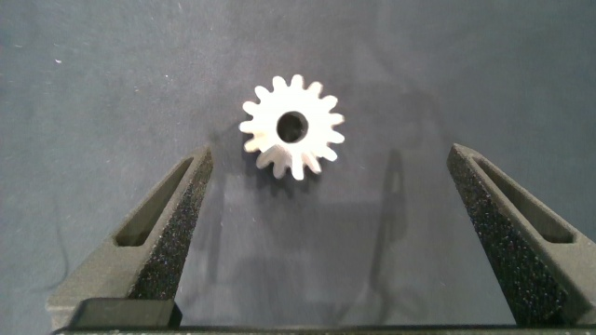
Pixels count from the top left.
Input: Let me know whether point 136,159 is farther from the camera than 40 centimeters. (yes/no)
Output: no
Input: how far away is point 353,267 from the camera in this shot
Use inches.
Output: 7.4 inches
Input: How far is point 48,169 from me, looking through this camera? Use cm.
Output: 15.9 centimeters
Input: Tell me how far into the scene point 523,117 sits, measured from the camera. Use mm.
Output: 190 millimeters
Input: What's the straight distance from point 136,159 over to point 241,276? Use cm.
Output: 9.0 centimeters
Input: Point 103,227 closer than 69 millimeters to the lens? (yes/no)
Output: no
